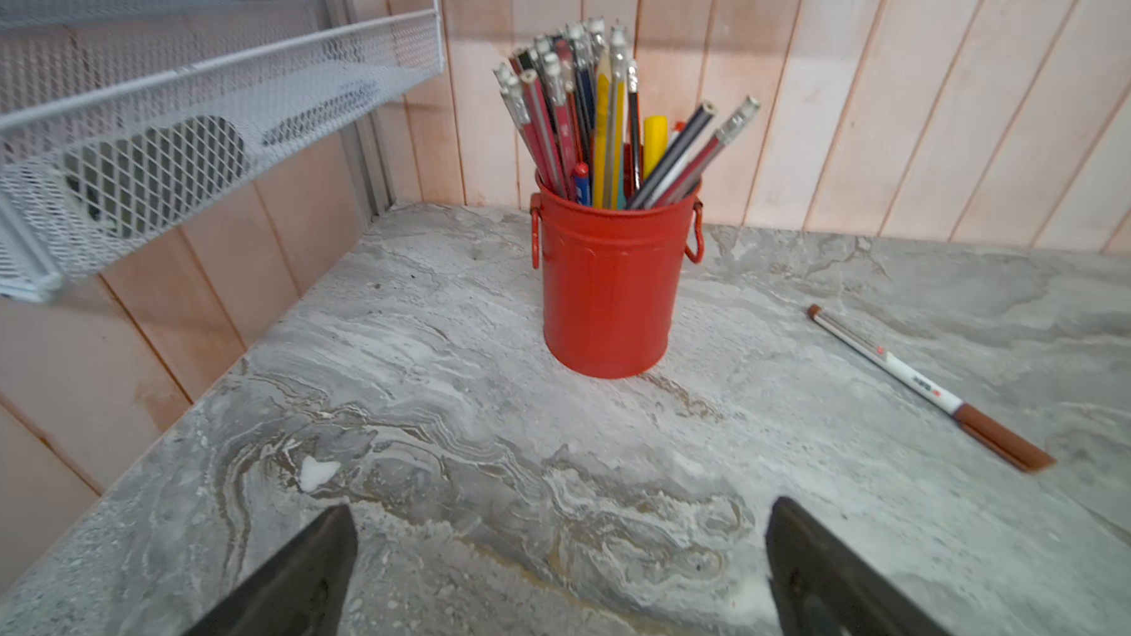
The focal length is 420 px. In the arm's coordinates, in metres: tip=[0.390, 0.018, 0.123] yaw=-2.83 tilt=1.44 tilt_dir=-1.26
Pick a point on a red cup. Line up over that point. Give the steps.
Red cup: pixel (609, 286)
Where the gripper would land: below the image
Gap right in the image ≈ 0.028 m
Gap up in the image ≈ 0.141 m
Image right, in the arm's axes = (cos(yaw), sin(yaw)) = (cos(-2.83), sin(-2.83)) = (-0.952, -0.307)
Image up, in the arm's axes = (-sin(yaw), cos(yaw)) = (0.307, -0.952)
Move = gap right · image right + gap up · image up = 0.028 · (-0.952, -0.307) + 0.141 · (0.307, -0.952) = (0.017, -0.143) m
New position = tip + move = (0.390, 0.018) + (0.017, -0.143) = (0.407, -0.125) m
Length of the move = √(0.017² + (-0.143)²) = 0.144 m
Lined up before the move (within 0.02 m)? 0.144 ≥ 0.02, so no
